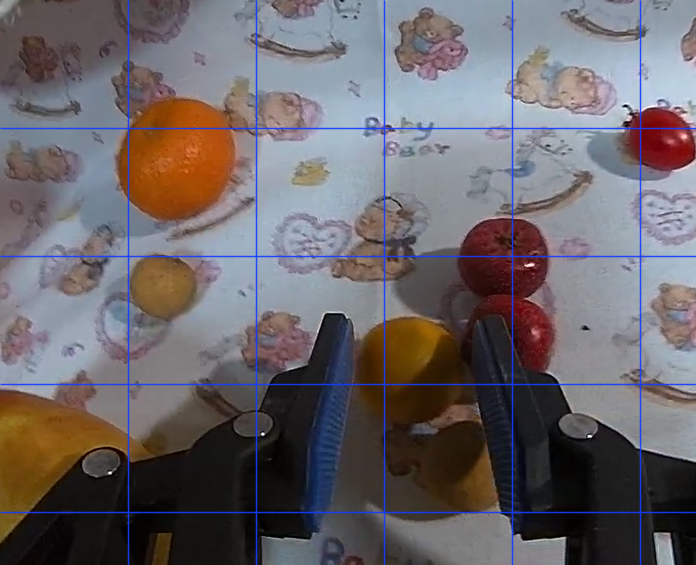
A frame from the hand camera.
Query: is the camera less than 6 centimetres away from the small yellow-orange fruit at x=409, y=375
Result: nope
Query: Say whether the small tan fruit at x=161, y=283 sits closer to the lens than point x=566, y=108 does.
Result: yep
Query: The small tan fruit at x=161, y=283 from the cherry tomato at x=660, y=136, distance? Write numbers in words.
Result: nineteen centimetres
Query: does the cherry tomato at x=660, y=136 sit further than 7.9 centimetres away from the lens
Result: yep
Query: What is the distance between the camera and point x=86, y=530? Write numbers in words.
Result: six centimetres
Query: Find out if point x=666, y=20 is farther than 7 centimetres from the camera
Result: yep
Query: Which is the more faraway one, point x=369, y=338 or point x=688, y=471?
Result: point x=369, y=338
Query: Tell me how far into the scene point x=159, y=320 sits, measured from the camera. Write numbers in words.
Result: eighteen centimetres
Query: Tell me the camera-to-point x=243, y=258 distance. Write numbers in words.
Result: nineteen centimetres
